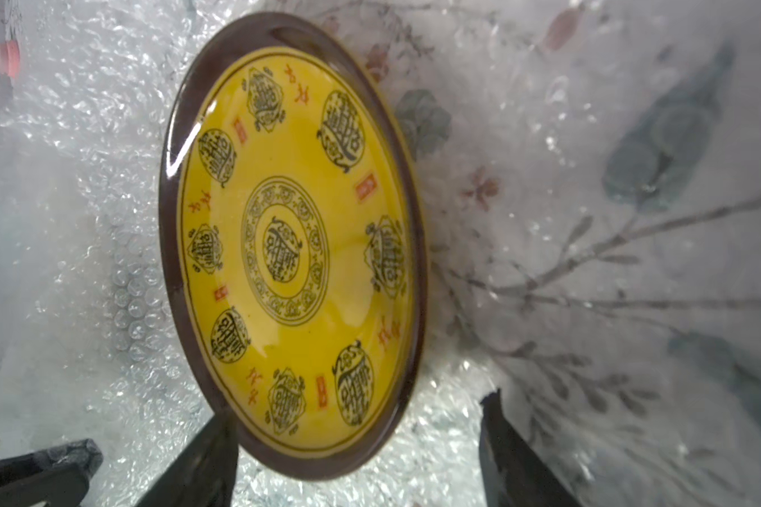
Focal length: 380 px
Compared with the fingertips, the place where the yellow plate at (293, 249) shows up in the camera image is higher.
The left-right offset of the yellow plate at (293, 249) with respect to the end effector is 1.0 in to the left.
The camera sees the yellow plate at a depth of 5.4 in.
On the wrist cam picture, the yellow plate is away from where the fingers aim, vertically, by 0.7 in up.
